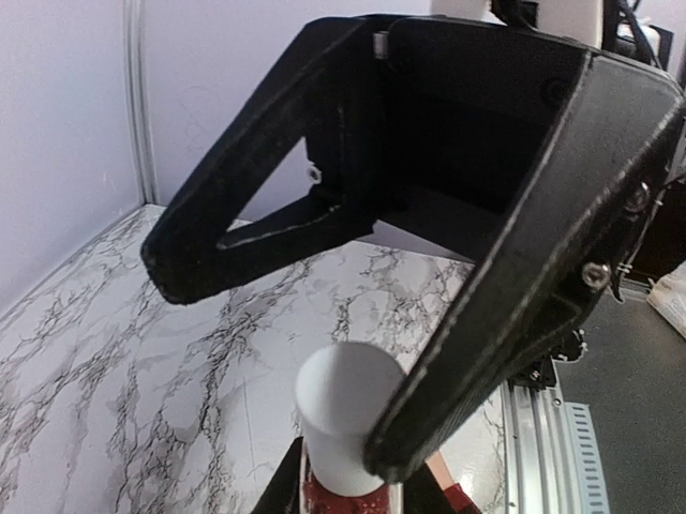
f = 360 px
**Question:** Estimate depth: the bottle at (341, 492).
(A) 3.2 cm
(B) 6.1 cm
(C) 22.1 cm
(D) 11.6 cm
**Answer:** (B)

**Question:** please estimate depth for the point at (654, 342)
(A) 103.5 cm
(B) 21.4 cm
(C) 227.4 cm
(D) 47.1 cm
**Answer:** (D)

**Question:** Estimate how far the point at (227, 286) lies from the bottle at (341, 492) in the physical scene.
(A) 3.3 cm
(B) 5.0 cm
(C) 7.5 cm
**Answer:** (B)

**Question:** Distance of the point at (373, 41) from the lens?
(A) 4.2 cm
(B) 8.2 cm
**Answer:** (B)

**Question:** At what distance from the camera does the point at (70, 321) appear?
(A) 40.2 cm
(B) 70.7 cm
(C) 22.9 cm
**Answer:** (A)

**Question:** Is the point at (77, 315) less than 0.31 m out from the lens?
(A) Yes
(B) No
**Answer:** (B)

